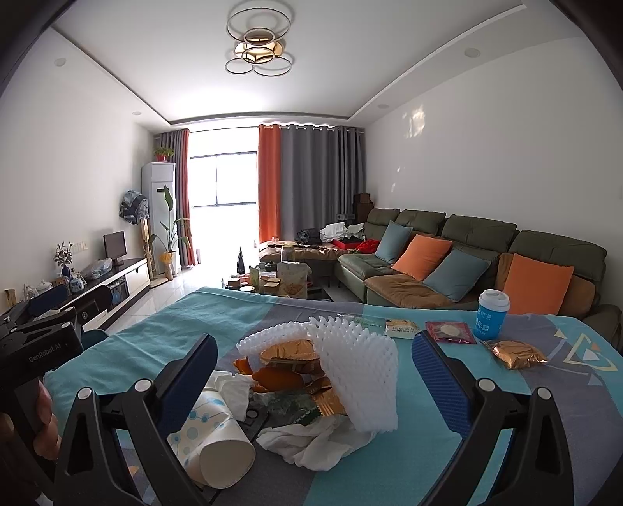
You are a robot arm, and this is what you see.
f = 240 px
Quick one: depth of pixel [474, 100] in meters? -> 1.39
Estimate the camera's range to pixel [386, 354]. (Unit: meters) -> 0.21
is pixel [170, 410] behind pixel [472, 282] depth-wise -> No
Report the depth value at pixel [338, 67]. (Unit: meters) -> 1.82
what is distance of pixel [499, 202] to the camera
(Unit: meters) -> 1.41
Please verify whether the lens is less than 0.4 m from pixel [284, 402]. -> Yes
